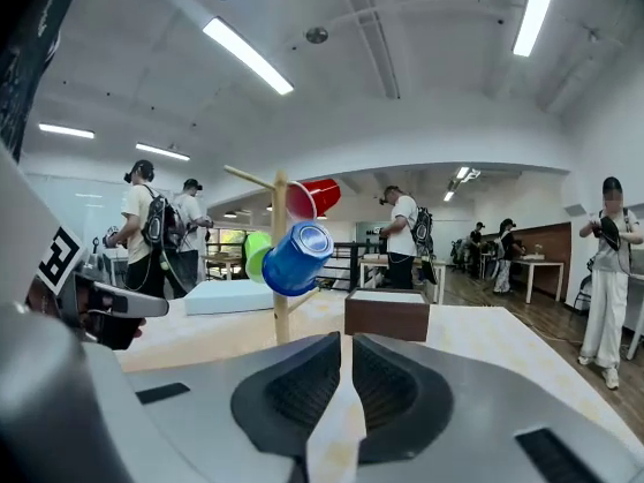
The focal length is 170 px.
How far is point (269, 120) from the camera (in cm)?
331.4
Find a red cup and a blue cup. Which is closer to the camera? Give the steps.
Red cup: at (310, 200), depth ≈ 27.0 cm
Blue cup: at (292, 265), depth ≈ 17.6 cm
Compare the depths: 17.6 < 27.0
Closer to the camera: blue cup
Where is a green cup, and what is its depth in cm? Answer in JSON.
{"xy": [258, 243], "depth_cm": 25.7}
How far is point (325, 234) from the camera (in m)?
0.182
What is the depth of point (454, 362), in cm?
6.2
